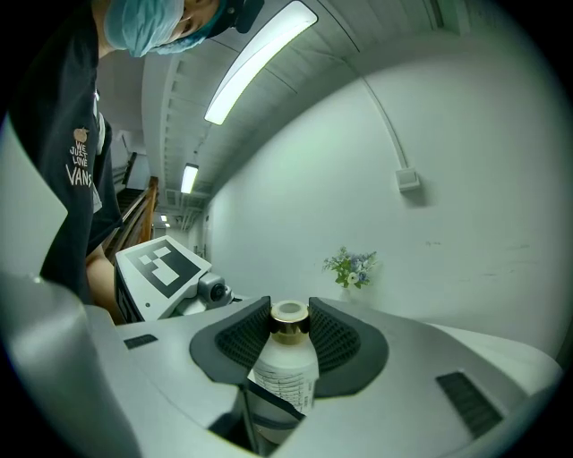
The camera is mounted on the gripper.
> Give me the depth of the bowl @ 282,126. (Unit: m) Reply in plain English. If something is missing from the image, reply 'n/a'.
n/a
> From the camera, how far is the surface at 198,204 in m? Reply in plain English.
It's roughly 3.76 m from the lens.
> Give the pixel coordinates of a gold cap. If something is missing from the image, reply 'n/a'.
288,321
